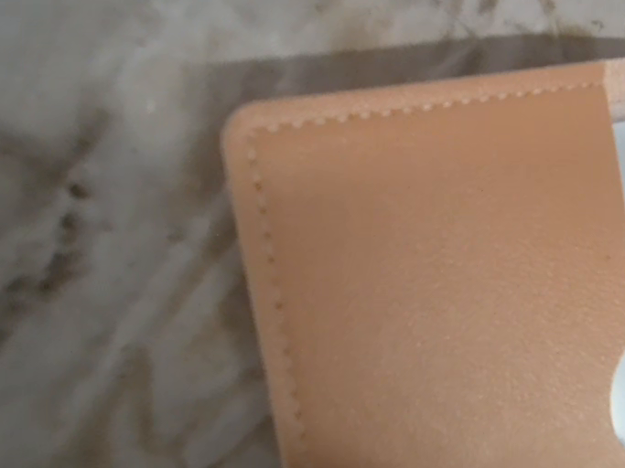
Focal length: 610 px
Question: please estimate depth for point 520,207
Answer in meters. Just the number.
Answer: 0.089

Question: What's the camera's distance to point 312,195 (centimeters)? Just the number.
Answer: 8.4

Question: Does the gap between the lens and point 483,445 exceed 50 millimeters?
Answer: Yes

